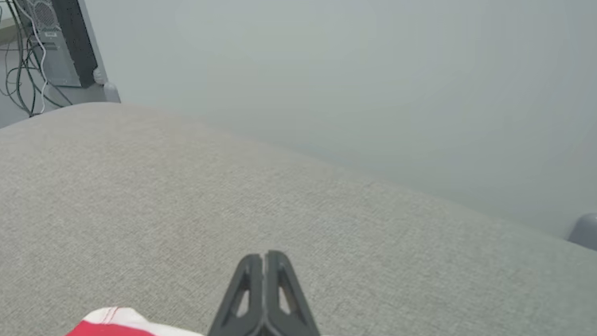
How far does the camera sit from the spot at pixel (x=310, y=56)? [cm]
Looks like 57.9 cm.

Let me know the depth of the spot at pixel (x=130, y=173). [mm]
Close to 346 mm.

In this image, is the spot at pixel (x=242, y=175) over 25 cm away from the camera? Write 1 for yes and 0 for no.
1

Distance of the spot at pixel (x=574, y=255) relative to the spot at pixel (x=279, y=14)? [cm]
roughly 45.6 cm

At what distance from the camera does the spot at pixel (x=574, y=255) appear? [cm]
Depth: 28.5 cm.

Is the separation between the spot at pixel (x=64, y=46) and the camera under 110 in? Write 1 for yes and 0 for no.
1

